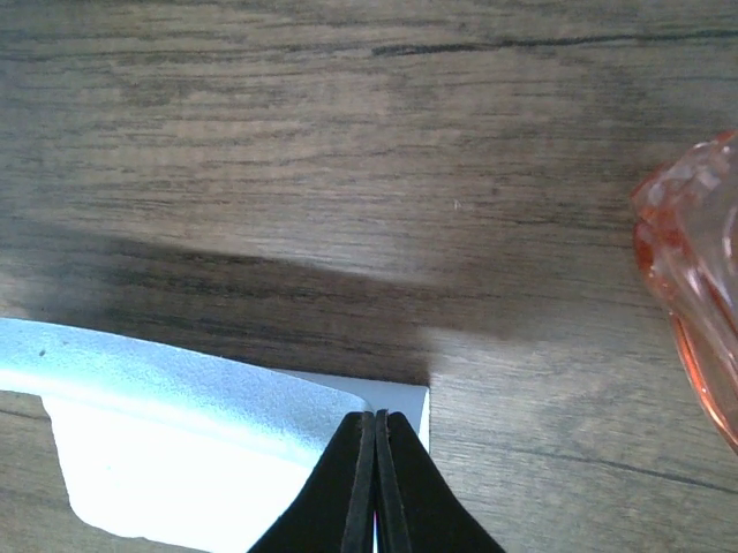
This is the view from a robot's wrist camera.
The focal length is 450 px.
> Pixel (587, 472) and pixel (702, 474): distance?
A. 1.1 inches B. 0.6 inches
A
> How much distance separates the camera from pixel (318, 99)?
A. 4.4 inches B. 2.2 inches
A
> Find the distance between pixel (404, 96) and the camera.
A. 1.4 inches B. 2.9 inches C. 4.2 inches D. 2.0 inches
C
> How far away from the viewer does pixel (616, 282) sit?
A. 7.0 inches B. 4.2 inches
B
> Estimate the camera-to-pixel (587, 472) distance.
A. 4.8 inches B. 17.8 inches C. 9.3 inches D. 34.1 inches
A
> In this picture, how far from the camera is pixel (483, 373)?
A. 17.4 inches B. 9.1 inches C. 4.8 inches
C
